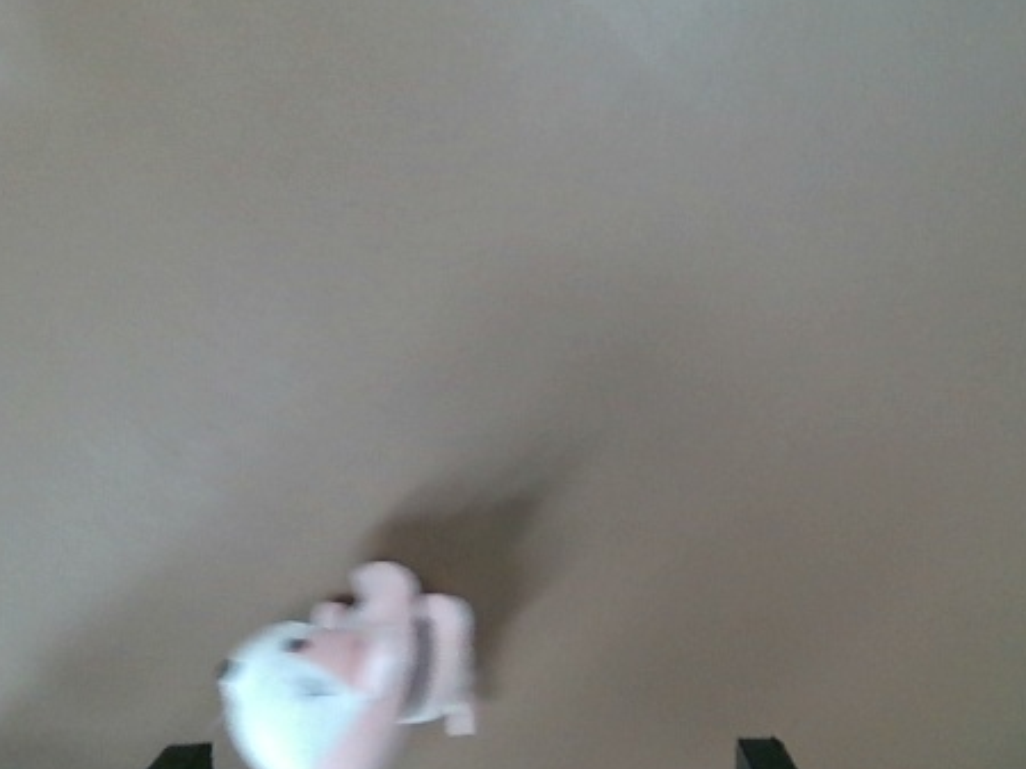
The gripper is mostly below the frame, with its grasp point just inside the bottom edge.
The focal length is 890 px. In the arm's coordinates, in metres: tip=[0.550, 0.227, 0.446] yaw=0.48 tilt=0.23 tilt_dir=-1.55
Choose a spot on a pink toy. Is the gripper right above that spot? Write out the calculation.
Pink toy: at (324, 697)
Where the gripper would land: (581, 306)
Error right in the picture ≈ -0.143 m
Error up in the picture ≈ -0.203 m
Picture right, in the arm's axes = (cos(yaw), sin(yaw)) = (cos(0.48), sin(0.48)) = (0.887, 0.462)
Picture up, in the arm's axes = (-sin(yaw), cos(yaw)) = (-0.462, 0.887)
Move = error right · picture right + error up · picture up = -0.143 · (0.887, 0.462) + (-0.203) · (-0.462, 0.887) = (-0.033, -0.246) m
Target = tip + move = (0.550, 0.227) + (-0.033, -0.246) = (0.517, -0.019) m
Length of the move = √((-0.033)² + (-0.246)²) = 0.248 m
Lined up (within 0.02 m)? 0.248 ≥ 0.02, so no
